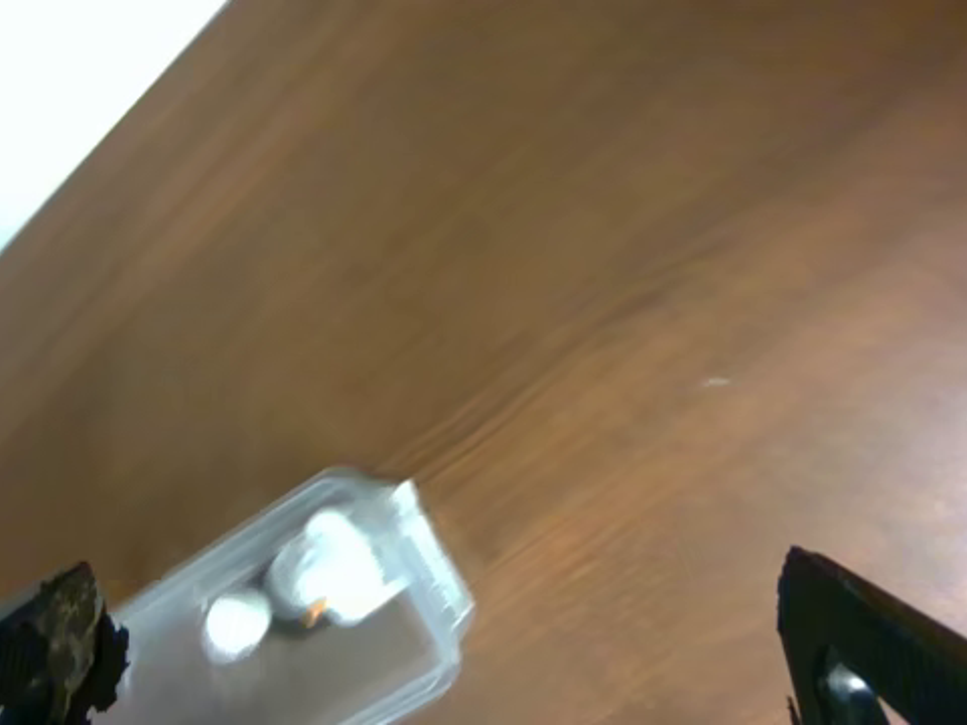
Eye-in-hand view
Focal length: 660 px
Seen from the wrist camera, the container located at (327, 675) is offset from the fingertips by 6.2 cm left.
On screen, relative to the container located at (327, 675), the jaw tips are higher.
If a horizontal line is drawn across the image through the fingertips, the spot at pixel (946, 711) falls below it.
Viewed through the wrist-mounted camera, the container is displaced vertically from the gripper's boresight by 32.2 cm down.
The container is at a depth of 45.9 cm.
